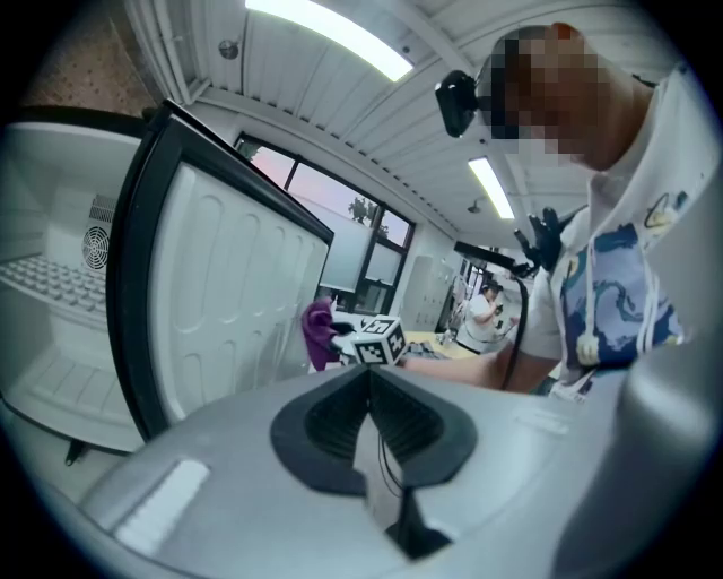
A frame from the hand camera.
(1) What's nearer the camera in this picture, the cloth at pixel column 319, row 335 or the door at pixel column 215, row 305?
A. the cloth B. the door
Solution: B. the door
